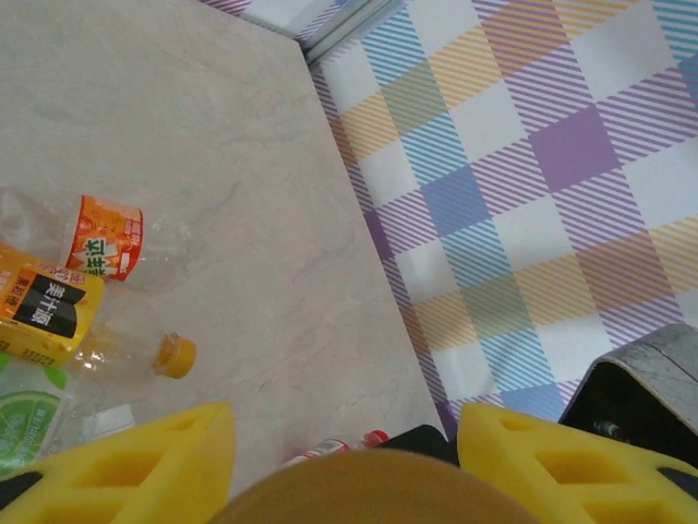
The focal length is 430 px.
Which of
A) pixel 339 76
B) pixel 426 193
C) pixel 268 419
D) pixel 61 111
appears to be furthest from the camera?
pixel 339 76

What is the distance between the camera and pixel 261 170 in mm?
517

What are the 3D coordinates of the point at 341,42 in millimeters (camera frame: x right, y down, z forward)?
(-1, -367, 706)

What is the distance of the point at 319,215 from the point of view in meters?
0.581

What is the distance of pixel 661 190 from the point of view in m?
0.525

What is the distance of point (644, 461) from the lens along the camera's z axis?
0.064 metres

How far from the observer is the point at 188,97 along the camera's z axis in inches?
18.15

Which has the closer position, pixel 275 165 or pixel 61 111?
pixel 61 111

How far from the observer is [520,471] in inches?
2.42

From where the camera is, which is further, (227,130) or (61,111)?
(227,130)

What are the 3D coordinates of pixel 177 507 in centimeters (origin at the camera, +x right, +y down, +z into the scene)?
(-2.5, 3.6, 6.3)

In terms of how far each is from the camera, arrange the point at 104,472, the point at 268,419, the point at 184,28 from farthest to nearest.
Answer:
1. the point at 184,28
2. the point at 268,419
3. the point at 104,472

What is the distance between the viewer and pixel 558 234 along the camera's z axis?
1.951 feet

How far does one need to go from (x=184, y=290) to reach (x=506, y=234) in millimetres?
462

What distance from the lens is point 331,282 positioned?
553mm

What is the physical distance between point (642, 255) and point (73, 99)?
0.654 m

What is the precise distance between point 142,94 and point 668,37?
59.1 cm

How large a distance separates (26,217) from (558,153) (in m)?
0.596

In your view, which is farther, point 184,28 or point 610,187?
point 610,187

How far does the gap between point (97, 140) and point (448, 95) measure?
0.487 metres

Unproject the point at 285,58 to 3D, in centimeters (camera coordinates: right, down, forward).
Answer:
(-8.7, -30.9, 64.1)

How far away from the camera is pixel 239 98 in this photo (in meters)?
0.529

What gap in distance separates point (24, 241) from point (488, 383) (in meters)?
0.636
